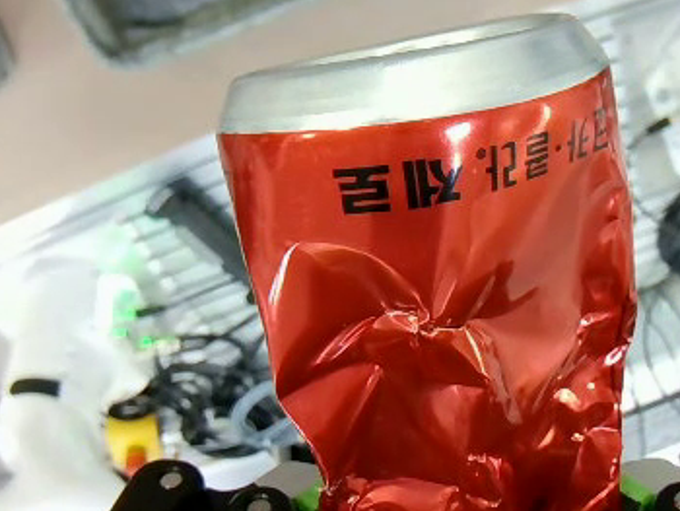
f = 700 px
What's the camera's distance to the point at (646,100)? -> roughly 74.0 cm
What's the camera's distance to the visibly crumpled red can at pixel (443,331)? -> roughly 8.9 cm
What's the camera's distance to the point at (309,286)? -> roughly 9.1 cm
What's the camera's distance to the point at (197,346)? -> roughly 88.9 cm
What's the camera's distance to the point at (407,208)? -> roughly 8.4 cm
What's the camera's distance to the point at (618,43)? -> roughly 70.2 cm
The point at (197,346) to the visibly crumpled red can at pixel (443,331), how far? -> roughly 83.1 cm
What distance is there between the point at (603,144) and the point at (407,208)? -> roughly 3.0 cm
